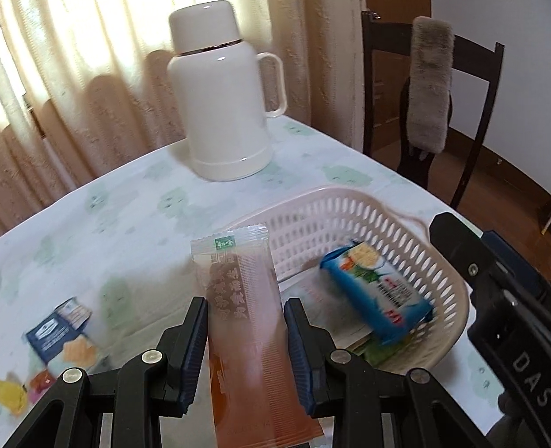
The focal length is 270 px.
What's the depth of the orange sweet @ 41,380 in this frame?
[a] 5 cm [b] 28 cm [c] 16 cm [d] 9 cm
c

what is distance of the white thermos jug @ 224,103 to the camera
[a] 58 cm [b] 31 cm
b

How far is the pale pink basket @ 336,196 from me, looking through this camera?
[a] 43 cm [b] 81 cm [c] 23 cm [d] 153 cm
c

Measure how far the long orange snack packet @ 261,399 and the dark chair @ 393,37 are from each other.
[a] 324 cm [b] 161 cm [c] 654 cm [d] 80 cm
d

